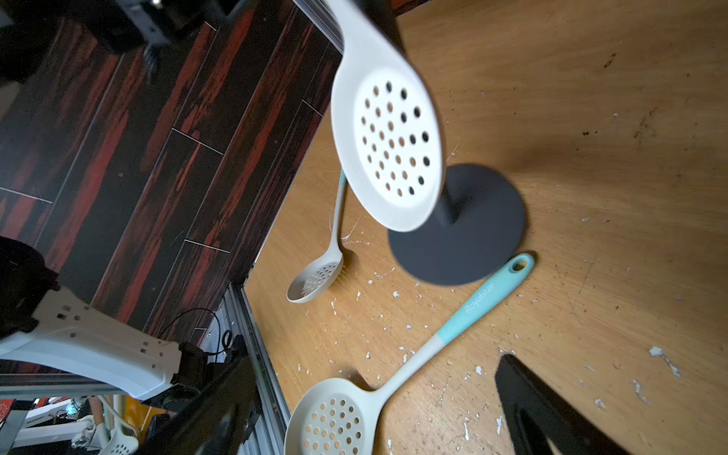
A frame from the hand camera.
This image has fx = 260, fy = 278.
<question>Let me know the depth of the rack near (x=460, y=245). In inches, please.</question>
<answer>10.9 in</answer>
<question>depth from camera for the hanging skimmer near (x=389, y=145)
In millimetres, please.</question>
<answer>175 mm</answer>
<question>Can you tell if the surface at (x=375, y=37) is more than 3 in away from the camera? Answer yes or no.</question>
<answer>Yes</answer>
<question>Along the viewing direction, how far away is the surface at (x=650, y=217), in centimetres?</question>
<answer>18.1 cm</answer>
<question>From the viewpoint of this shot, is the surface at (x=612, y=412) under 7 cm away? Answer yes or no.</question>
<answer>No</answer>
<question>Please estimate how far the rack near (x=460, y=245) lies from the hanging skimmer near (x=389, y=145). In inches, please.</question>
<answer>5.9 in</answer>
